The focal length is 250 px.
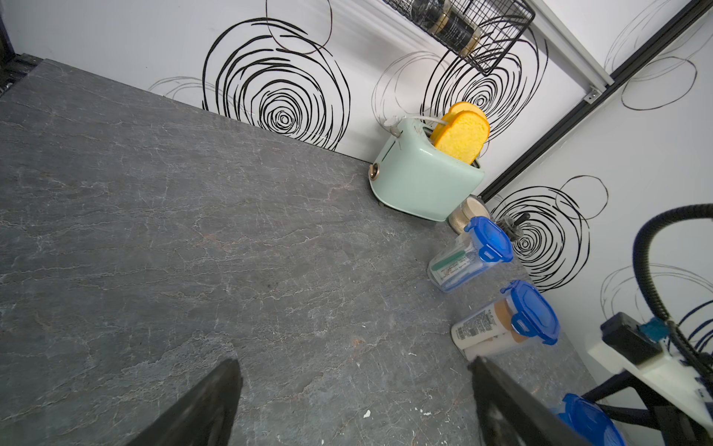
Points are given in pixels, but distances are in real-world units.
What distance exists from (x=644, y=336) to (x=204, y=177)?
1.869ft

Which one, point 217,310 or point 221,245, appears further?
point 221,245

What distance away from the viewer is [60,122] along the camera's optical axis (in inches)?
13.63

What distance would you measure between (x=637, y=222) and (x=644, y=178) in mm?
101

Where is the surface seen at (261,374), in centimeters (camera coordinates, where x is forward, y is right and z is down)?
(28.7, -10.6, 16.1)

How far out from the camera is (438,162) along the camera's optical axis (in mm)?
500

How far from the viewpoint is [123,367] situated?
0.781 feet

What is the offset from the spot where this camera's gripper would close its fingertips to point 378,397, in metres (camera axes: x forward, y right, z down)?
(0.241, 0.033, 0.165)

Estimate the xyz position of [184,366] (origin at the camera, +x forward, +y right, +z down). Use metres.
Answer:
(0.259, -0.176, 0.137)

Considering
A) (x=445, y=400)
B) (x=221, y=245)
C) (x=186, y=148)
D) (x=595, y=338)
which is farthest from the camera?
(x=186, y=148)

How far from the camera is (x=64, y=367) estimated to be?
221 mm

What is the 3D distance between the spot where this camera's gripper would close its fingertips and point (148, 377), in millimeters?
263

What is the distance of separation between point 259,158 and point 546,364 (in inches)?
28.88

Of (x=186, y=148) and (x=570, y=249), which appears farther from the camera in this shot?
(x=570, y=249)

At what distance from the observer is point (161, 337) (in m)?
0.264

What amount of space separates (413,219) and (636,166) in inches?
22.45

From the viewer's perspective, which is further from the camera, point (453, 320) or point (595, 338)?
point (453, 320)

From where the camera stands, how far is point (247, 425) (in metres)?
0.256

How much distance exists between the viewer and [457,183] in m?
0.545

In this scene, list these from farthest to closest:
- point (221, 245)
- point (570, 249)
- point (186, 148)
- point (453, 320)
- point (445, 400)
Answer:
point (570, 249) → point (453, 320) → point (186, 148) → point (445, 400) → point (221, 245)

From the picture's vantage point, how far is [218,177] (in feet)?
1.378

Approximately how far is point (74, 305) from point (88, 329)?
0.028 m

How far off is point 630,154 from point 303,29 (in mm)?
834

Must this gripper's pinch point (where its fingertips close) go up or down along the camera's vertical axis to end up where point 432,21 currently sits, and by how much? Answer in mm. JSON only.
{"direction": "up", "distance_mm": 309}

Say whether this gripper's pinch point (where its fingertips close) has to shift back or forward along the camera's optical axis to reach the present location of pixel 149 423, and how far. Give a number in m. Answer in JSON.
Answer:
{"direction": "forward", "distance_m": 0.130}

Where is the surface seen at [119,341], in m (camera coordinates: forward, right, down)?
(0.248, -0.234, 0.107)

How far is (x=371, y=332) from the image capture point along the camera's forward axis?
1.272ft
